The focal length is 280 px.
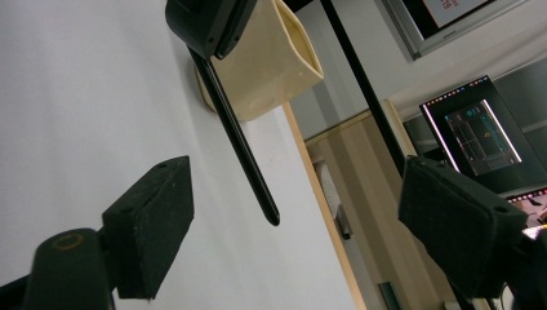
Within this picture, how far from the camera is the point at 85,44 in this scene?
0.200 m

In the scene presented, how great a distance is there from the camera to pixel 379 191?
1370 mm

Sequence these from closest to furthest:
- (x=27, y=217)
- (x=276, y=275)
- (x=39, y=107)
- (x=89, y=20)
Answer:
(x=27, y=217)
(x=39, y=107)
(x=89, y=20)
(x=276, y=275)

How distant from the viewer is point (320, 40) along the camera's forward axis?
1.531 m

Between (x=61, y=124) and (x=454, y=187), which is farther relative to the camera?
(x=61, y=124)

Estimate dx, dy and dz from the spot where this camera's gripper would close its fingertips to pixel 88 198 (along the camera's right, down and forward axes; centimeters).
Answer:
(-11.4, 1.8, 4.7)

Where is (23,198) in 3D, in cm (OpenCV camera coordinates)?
(-12.0, 2.1, 13.5)

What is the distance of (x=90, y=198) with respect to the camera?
0.160 metres

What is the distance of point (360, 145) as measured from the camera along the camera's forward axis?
1435 millimetres

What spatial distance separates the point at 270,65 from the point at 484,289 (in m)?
0.221

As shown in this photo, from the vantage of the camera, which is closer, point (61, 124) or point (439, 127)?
point (61, 124)

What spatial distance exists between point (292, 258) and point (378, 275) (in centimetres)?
124.7

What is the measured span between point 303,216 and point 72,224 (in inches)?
10.88

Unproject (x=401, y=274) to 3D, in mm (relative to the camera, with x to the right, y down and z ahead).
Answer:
(599, 556, 1295)

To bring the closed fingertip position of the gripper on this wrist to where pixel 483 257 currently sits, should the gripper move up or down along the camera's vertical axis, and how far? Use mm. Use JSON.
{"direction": "down", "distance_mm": 19}

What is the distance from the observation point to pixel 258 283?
24.9 cm

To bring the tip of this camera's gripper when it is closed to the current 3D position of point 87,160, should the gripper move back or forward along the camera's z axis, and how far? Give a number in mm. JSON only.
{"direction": "forward", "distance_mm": 55}

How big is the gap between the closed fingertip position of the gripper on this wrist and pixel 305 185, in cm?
31.2

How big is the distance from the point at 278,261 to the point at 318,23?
1.521 meters

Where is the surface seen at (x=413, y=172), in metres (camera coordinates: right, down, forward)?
(0.046, 0.006, 0.092)

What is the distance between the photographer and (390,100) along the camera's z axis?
139.1 centimetres

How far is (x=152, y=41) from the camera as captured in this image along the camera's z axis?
263 millimetres

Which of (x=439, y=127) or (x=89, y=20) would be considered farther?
(x=439, y=127)

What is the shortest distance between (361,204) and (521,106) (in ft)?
4.211

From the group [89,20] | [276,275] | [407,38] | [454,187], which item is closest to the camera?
[454,187]

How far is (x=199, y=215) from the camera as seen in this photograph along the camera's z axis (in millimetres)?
223

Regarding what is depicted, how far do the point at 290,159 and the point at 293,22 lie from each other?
18.8cm
